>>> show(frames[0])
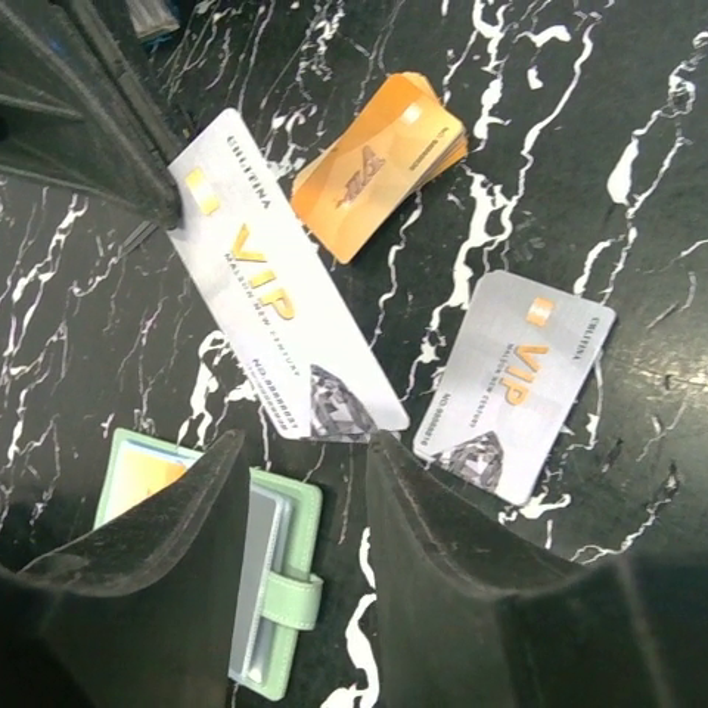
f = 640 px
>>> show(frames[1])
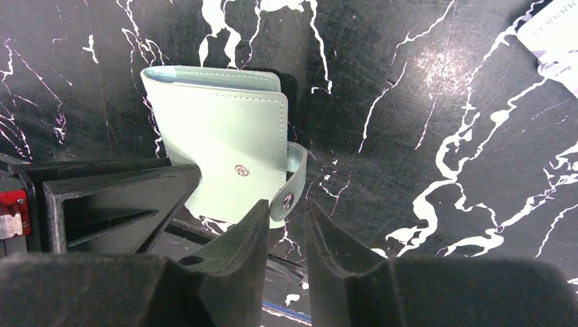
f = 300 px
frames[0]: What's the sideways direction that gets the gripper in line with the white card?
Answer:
left
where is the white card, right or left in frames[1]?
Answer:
right
